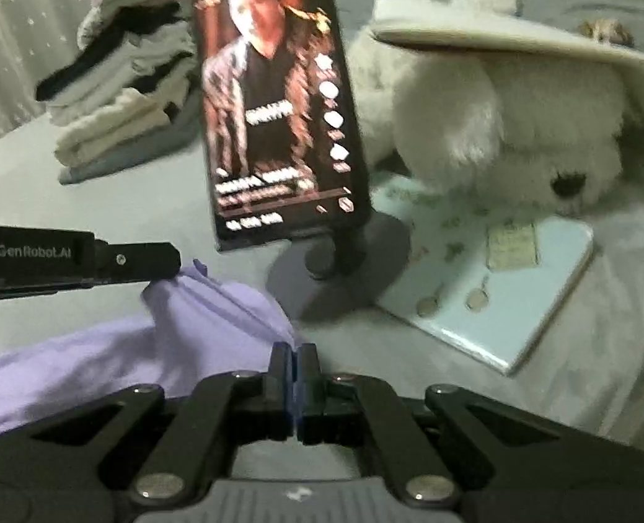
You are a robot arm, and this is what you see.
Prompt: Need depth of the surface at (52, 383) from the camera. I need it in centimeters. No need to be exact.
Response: 21

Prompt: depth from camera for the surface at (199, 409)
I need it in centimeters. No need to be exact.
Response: 8

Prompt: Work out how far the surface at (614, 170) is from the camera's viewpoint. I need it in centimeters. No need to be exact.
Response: 22

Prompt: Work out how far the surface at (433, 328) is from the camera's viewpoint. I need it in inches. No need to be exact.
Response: 8

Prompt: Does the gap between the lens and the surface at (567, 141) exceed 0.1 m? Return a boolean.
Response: True

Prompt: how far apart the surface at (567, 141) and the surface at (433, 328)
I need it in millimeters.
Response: 120

